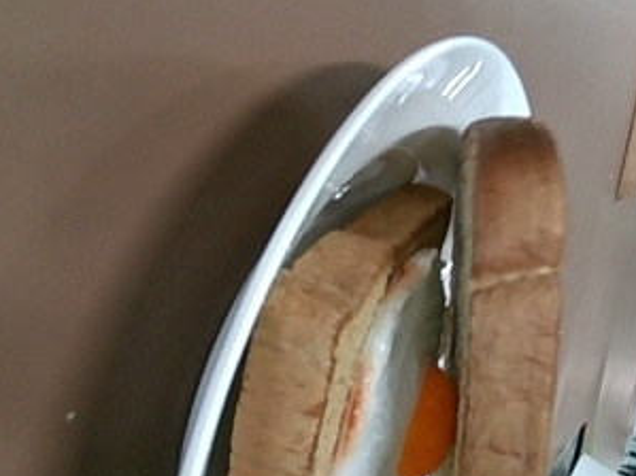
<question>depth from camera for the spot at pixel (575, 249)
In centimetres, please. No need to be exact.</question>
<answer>It's roughly 56 centimetres from the lens.</answer>
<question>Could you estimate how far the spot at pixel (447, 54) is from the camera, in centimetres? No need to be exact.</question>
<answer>That's 19 centimetres.</answer>
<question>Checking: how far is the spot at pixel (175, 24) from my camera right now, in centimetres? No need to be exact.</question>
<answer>Depth: 16 centimetres.</answer>
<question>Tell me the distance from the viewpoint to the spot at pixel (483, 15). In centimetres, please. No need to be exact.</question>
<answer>Approximately 30 centimetres.</answer>
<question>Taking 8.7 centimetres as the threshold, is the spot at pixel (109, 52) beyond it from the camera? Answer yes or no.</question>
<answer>yes</answer>
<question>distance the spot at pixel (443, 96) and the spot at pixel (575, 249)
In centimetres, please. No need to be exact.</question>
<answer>37 centimetres</answer>
